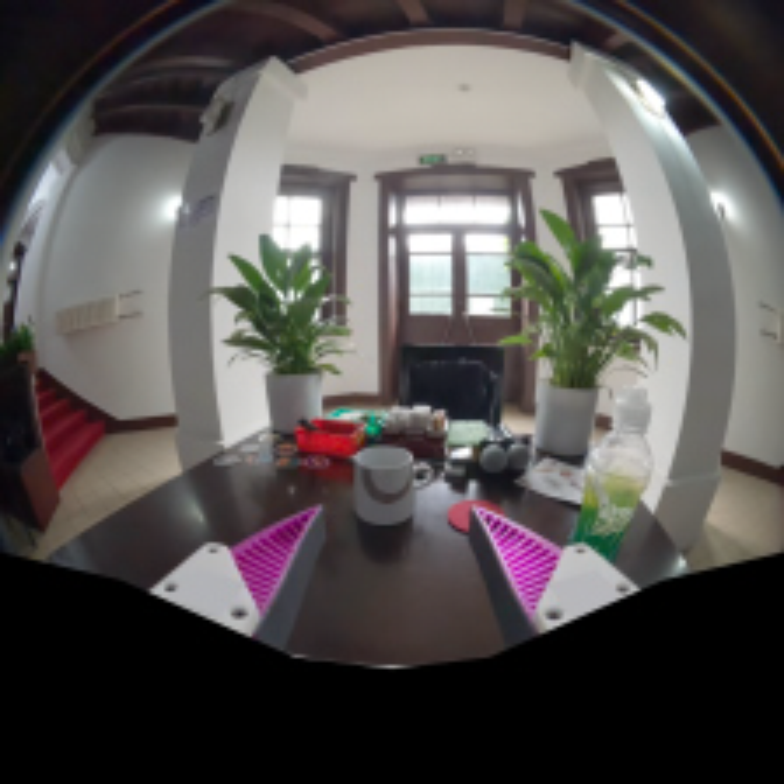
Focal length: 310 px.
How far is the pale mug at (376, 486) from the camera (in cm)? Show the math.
Actual size ~ 7.7 cm
Edge pixels: (355, 486), (411, 486)
Apparent size = 411 - 355 = 56 px
Distance = focal length * actual size / apparent size = 310 * 7.7 / 56 = 42.6 cm
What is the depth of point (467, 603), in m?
0.253
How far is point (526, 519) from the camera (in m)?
0.395
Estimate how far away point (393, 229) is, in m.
3.491
